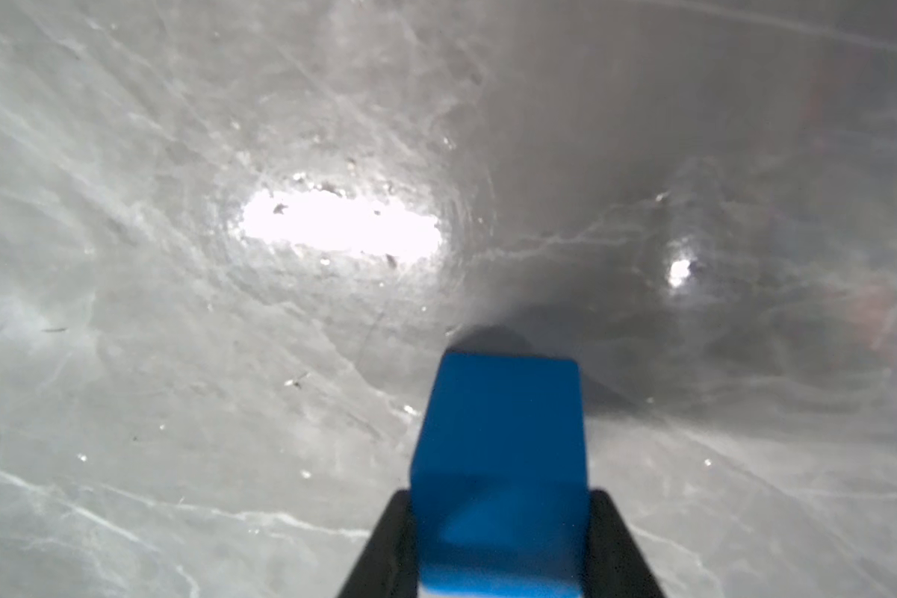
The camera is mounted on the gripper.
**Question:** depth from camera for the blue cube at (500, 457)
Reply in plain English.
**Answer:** The depth of the blue cube at (500, 457) is 8.7 centimetres.

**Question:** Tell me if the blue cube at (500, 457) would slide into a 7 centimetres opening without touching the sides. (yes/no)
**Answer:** yes

